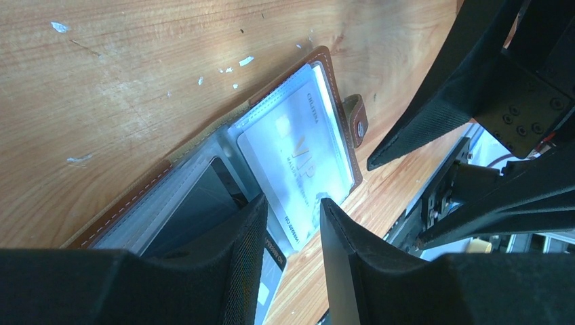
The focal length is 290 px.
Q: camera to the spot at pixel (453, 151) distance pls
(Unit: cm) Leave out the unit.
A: 46.4
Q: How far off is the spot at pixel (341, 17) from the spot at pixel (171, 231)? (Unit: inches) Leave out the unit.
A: 6.3
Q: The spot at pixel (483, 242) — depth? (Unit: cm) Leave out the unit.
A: 77.2
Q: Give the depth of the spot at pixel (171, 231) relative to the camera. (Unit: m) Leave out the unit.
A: 0.109
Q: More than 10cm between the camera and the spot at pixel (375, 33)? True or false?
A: true
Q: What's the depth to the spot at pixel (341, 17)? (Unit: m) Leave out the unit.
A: 0.184
